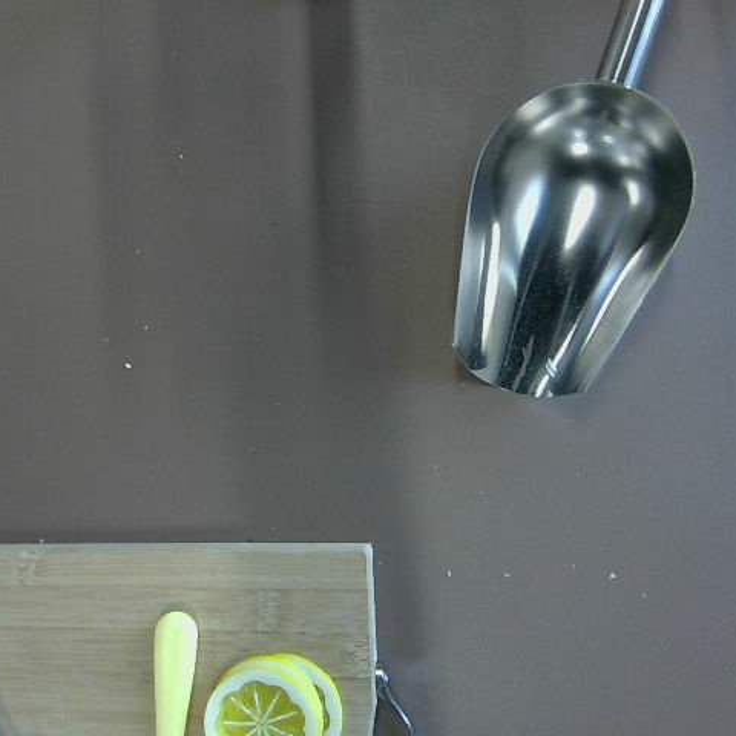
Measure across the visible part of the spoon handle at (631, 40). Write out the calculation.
Physical size ≈ 1.8 cm
Edge pixels: (610, 33), (649, 46)
Size in the image = √((649 − 610)² + (46 − 33)²) = 41 px
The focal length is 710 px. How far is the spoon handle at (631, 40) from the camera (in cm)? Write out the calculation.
Depth = focal length × physical size ÷ size in the image = 710 × 1.8 ÷ 41 = 31.2 cm
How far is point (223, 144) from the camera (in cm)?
38.7
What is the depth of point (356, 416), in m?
0.38
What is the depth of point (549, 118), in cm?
32.7
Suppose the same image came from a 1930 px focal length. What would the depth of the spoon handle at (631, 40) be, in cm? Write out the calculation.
Depth = focal length × physical size ÷ size in the image = 1930 × 1.8 ÷ 41 = 84.7 cm
